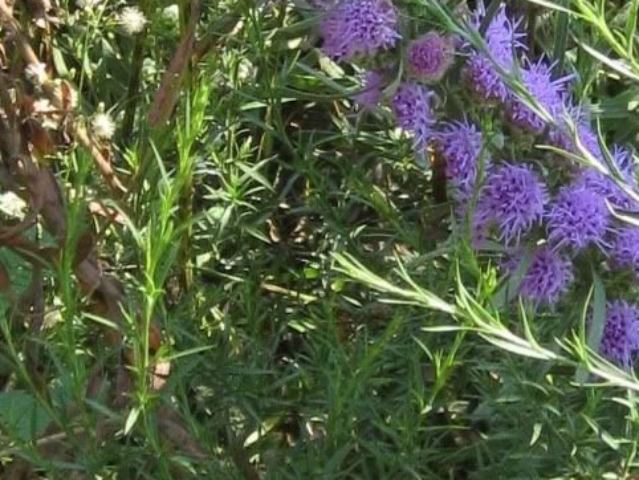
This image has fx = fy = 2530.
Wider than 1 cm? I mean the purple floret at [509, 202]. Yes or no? Yes
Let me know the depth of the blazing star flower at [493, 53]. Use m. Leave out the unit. 0.646
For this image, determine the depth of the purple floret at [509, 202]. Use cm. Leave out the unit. 64.2
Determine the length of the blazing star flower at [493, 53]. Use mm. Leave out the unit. 25
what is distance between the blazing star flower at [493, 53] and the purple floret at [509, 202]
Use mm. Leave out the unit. 38
